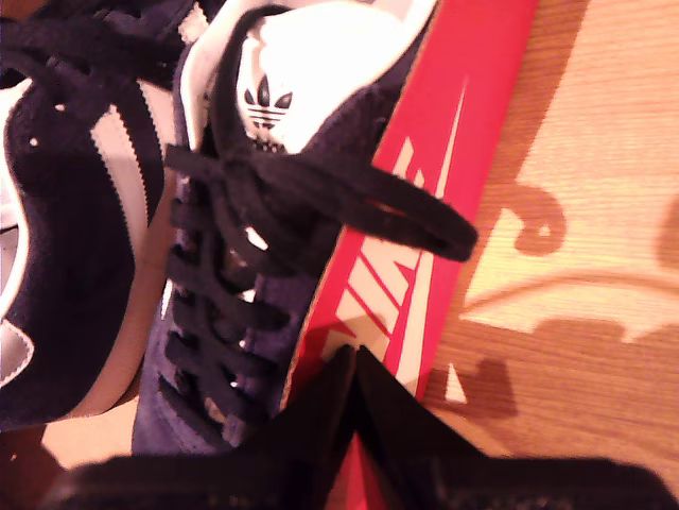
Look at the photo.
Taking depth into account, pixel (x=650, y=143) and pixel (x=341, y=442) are 16 cm apart.
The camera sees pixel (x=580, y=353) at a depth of 17 cm.
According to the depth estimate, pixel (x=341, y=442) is 10 cm from the camera.
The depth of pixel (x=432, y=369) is 19 cm.
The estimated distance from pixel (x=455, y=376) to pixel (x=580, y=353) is 4 cm.
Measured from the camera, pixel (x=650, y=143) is 17 cm away.
